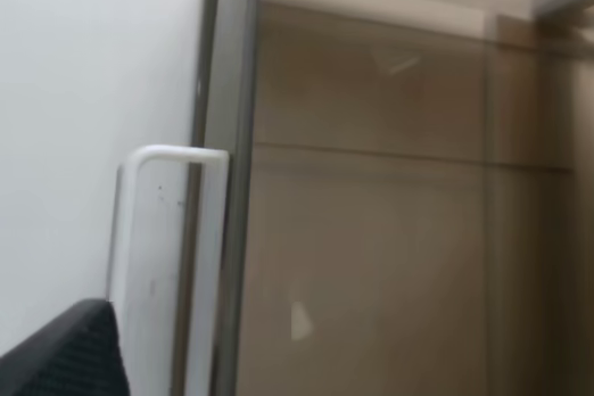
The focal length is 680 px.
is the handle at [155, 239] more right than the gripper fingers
no
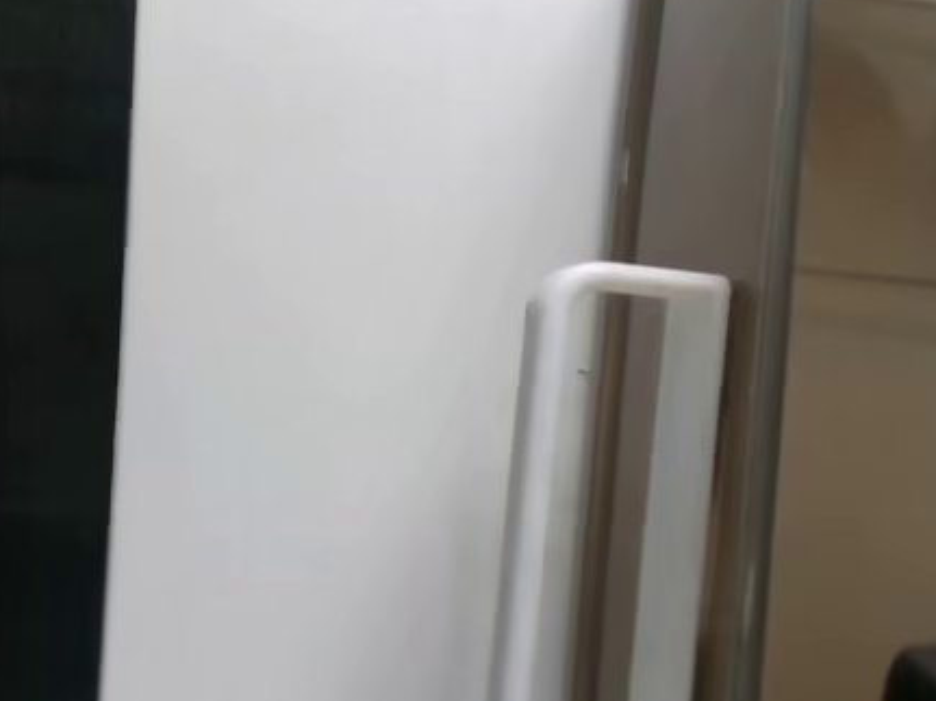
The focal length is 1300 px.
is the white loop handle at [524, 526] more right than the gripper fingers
yes
